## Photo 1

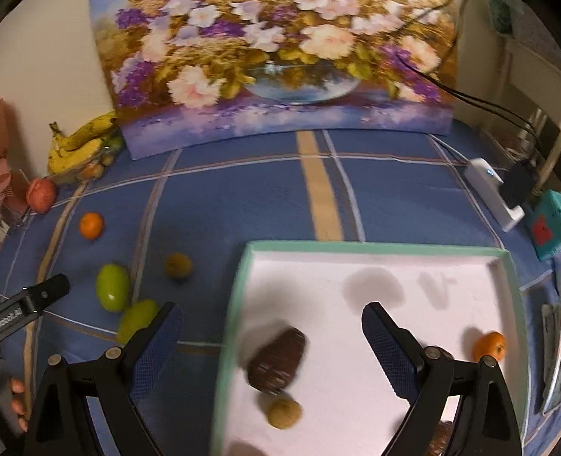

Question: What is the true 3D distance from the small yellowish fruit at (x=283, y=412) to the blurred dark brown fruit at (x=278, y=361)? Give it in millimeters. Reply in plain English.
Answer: The direct distance between the small yellowish fruit at (x=283, y=412) and the blurred dark brown fruit at (x=278, y=361) works out to 41 millimetres.

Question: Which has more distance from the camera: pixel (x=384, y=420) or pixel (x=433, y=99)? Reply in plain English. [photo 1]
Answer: In terms of distance to the camera, between pixel (x=433, y=99) and pixel (x=384, y=420) the larger belongs to pixel (x=433, y=99).

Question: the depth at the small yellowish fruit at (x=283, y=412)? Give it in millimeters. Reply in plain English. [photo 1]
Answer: The distance from the camera to the small yellowish fruit at (x=283, y=412) is 124 millimetres.

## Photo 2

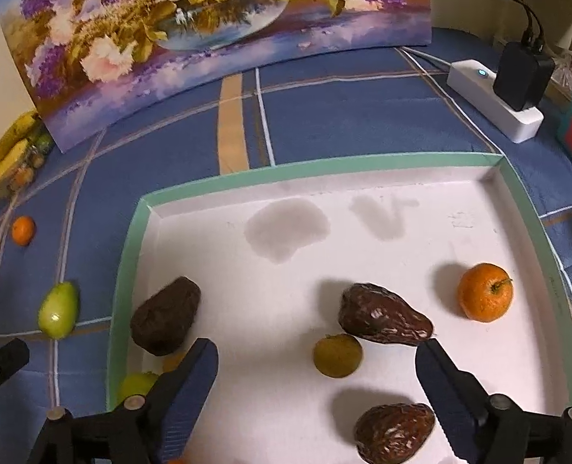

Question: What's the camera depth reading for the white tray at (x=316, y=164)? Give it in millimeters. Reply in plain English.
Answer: The estimated depth of the white tray at (x=316, y=164) from the camera is 203 millimetres.

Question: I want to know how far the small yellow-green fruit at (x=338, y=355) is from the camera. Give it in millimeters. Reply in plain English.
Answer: In camera coordinates, the small yellow-green fruit at (x=338, y=355) has a depth of 141 millimetres.

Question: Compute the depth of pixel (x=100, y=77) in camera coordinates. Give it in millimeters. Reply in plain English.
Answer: Pixel (x=100, y=77) appears at a camera distance of 312 millimetres.

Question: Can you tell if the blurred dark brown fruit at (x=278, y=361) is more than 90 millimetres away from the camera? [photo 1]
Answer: yes

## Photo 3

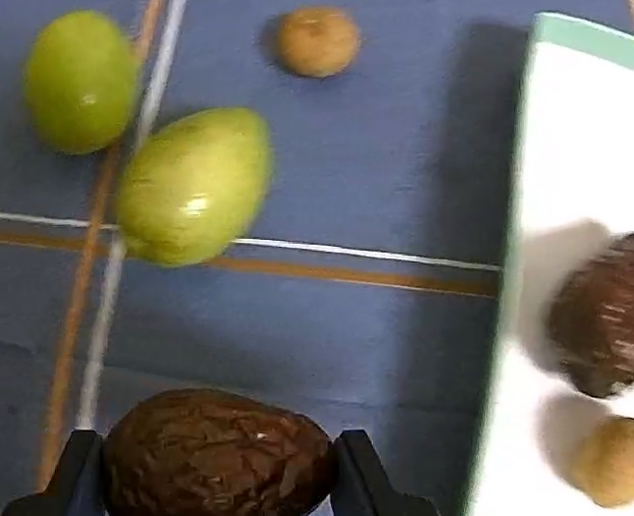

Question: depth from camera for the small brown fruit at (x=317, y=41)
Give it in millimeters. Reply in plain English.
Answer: The z-distance from the camera to the small brown fruit at (x=317, y=41) is 190 millimetres.

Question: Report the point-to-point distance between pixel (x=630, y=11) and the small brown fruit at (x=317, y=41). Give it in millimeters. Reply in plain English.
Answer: The direct distance between pixel (x=630, y=11) and the small brown fruit at (x=317, y=41) works out to 145 millimetres.

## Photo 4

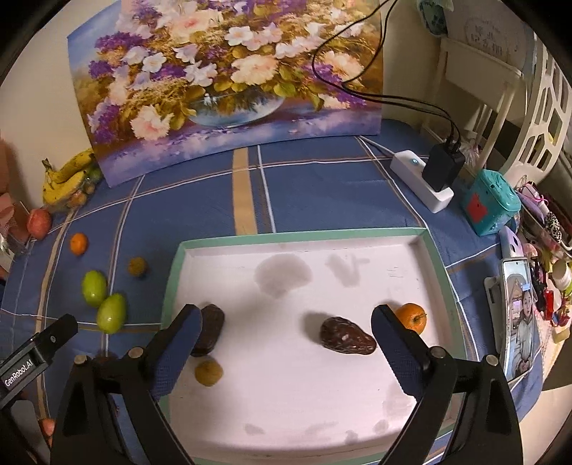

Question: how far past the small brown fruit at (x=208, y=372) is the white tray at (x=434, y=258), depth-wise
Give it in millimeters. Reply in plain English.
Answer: The depth gap between the small brown fruit at (x=208, y=372) and the farther white tray at (x=434, y=258) is 48 millimetres.

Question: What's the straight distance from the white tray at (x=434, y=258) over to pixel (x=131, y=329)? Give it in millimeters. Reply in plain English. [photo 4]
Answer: The 3D distance between the white tray at (x=434, y=258) and pixel (x=131, y=329) comes to 365 millimetres.

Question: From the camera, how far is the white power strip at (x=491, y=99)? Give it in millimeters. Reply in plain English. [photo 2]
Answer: The range from the camera to the white power strip at (x=491, y=99) is 226 millimetres.

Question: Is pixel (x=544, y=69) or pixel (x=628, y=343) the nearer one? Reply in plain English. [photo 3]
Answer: Of pixel (x=544, y=69) and pixel (x=628, y=343), the camera is closer to pixel (x=628, y=343).

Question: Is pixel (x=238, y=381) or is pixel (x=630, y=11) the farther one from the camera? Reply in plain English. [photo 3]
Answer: From the camera's viewpoint, the farther of pixel (x=238, y=381) and pixel (x=630, y=11) is pixel (x=630, y=11).

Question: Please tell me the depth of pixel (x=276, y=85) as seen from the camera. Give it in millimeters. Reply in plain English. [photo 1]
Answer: The camera is separated from pixel (x=276, y=85) by 292 millimetres.

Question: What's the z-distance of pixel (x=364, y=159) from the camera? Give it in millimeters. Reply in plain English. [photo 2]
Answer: Seen from the camera, pixel (x=364, y=159) lies at a depth of 198 millimetres.

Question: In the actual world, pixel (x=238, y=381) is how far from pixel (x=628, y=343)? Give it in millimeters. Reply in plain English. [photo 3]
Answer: Going straight from pixel (x=238, y=381) to pixel (x=628, y=343) covers 107 millimetres.

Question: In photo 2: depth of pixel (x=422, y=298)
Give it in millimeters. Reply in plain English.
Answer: Pixel (x=422, y=298) lies at roughly 167 millimetres from the camera.

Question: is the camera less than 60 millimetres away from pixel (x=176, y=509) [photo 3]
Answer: no

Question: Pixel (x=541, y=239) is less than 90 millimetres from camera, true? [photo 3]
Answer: no

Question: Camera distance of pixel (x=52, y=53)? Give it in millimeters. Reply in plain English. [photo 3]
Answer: Pixel (x=52, y=53) sits 170 millimetres from the camera.

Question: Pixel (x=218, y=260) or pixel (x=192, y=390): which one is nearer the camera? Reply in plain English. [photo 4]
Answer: Looking at pixel (x=218, y=260) and pixel (x=192, y=390), the camera sits closer to pixel (x=192, y=390).

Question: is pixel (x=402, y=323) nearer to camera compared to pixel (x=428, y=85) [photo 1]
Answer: yes

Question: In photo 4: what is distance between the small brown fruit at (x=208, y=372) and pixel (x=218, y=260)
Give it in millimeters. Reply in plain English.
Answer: Measured in 3D, the distance from the small brown fruit at (x=208, y=372) to pixel (x=218, y=260) is 126 millimetres.

